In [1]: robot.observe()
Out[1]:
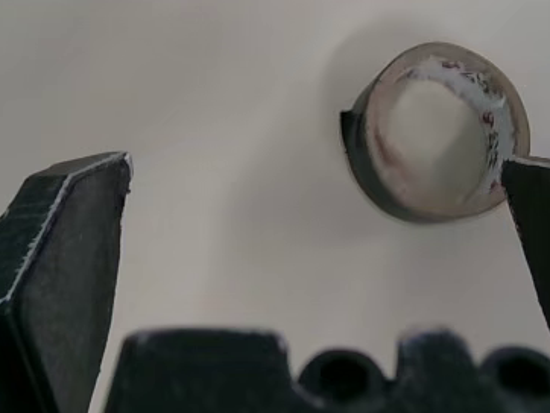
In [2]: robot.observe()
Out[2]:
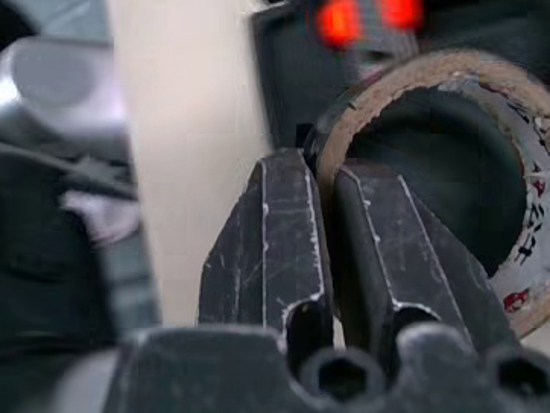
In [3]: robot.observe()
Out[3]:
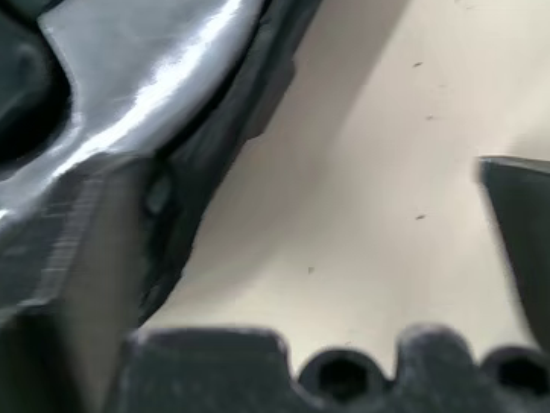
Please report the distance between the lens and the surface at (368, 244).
Depth: 12.1 cm.
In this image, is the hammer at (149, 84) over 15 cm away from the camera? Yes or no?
No.
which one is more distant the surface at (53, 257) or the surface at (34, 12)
The surface at (34, 12) is more distant.
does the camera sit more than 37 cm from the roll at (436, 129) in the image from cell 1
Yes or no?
No.
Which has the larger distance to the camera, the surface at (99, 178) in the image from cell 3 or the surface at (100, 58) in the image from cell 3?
The surface at (100, 58) in the image from cell 3 is the more distant one.
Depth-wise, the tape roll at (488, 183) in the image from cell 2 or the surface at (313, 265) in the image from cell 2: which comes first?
The surface at (313, 265) in the image from cell 2, I think.
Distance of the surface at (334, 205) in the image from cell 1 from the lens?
16.6 cm, roughly.
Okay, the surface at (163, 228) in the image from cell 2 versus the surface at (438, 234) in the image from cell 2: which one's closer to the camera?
The surface at (438, 234) in the image from cell 2 sits closer.
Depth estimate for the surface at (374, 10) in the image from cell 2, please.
It's 18.6 cm away.
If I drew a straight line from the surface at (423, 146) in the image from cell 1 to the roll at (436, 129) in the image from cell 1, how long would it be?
Straight line: 0.7 cm.
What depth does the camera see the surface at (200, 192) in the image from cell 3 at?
11.7 cm, roughly.
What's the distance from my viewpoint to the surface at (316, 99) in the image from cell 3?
Looks like 12.0 cm.
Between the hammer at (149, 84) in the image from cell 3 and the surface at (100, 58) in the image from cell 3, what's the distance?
The distance is about 1.1 cm.
